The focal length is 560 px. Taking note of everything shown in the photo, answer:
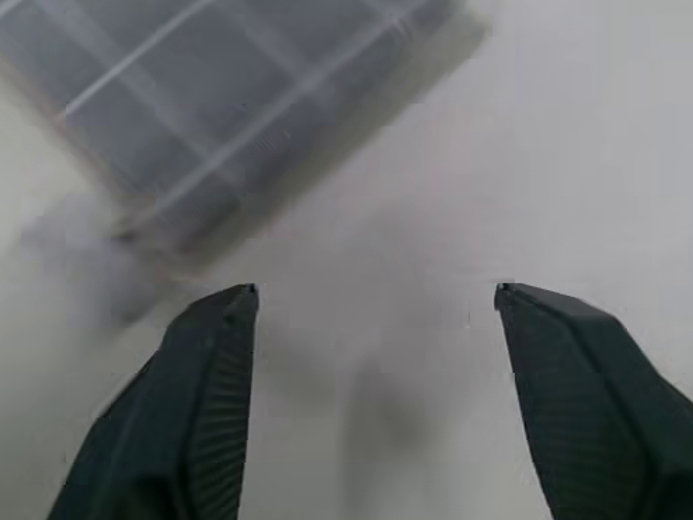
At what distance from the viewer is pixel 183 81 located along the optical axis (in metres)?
0.15

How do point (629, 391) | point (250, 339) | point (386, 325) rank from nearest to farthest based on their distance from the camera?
1. point (629, 391)
2. point (250, 339)
3. point (386, 325)

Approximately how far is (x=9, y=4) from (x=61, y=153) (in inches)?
2.06

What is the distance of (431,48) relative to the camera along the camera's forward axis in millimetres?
173

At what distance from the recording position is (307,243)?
0.14 m

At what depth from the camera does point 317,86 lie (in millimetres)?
156

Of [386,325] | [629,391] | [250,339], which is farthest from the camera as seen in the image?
[386,325]

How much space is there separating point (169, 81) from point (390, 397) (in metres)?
0.10

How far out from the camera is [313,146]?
15.5 centimetres

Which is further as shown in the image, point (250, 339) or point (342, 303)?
point (342, 303)

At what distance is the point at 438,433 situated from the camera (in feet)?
0.41

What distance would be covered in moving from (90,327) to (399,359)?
76 mm

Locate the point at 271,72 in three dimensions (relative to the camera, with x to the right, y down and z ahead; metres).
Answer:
(-0.021, -0.053, 0.154)

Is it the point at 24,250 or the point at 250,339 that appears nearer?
the point at 250,339

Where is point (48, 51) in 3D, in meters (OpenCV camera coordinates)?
(-0.085, -0.060, 0.154)

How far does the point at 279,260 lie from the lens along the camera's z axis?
14.3 centimetres

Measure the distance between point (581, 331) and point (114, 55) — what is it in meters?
0.14

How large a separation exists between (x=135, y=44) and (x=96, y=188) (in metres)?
0.04

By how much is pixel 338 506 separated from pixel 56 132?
0.12 meters

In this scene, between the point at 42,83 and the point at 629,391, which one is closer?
the point at 629,391

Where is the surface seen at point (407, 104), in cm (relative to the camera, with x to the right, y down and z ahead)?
(1.8, -4.6, 16.5)

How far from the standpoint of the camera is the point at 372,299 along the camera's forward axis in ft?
0.46

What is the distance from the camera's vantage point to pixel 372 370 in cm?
13.2
